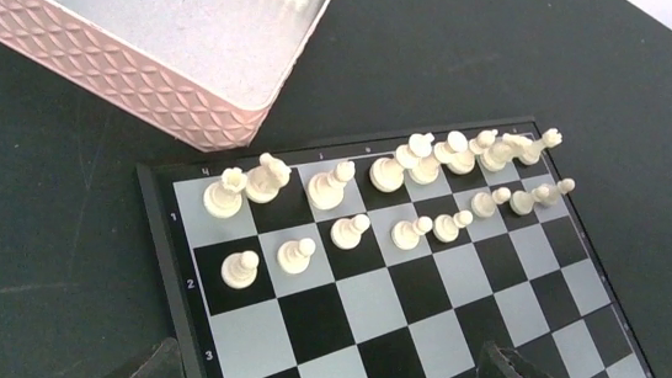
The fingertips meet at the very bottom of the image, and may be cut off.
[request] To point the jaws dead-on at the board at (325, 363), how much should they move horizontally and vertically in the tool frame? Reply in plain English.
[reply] Shift 0.4 centimetres to the left and 8.9 centimetres down.
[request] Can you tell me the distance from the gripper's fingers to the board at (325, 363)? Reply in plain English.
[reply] Around 13.1 centimetres, I'd say.
